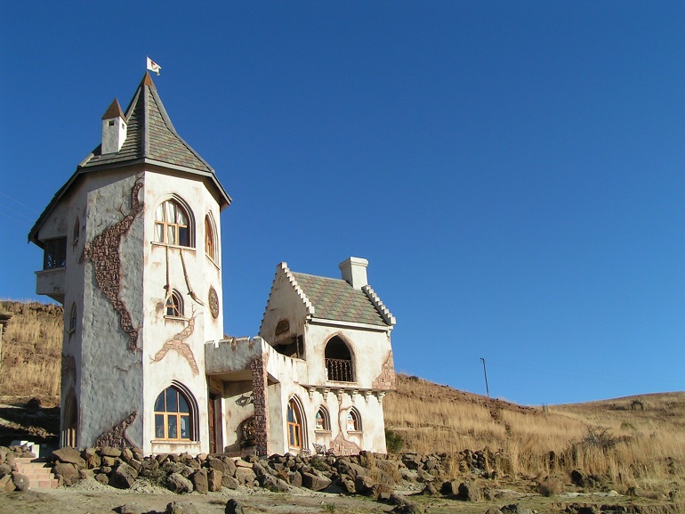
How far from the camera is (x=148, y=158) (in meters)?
29.9

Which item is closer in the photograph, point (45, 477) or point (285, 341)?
point (45, 477)

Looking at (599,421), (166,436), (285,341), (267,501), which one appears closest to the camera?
(267,501)

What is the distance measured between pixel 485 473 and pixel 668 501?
8.03 metres

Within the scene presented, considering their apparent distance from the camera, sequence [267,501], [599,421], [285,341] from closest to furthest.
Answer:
1. [267,501]
2. [285,341]
3. [599,421]

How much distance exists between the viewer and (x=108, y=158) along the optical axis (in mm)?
30547

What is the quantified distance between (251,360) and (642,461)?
50.4ft

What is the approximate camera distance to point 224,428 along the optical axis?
101ft

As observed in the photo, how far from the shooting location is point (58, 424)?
35.9 m

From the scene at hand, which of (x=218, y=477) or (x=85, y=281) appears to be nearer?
(x=218, y=477)

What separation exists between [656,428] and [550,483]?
32.9 metres

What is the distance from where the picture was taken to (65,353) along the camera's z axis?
30.8m

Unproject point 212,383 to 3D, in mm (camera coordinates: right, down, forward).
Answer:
(-4712, 4567, 30297)

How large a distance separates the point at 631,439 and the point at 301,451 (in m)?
16.1

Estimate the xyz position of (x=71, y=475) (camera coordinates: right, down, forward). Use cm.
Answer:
(-740, 595, 2289)

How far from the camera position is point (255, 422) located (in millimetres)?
28344

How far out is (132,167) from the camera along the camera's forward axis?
99.1 ft

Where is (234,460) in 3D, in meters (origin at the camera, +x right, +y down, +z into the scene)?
(-3.32, 6.26, 25.77)

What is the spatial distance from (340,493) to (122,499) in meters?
6.42

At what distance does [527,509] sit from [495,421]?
38.3m

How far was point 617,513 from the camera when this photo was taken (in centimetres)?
2109

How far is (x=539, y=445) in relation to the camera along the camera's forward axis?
122 ft
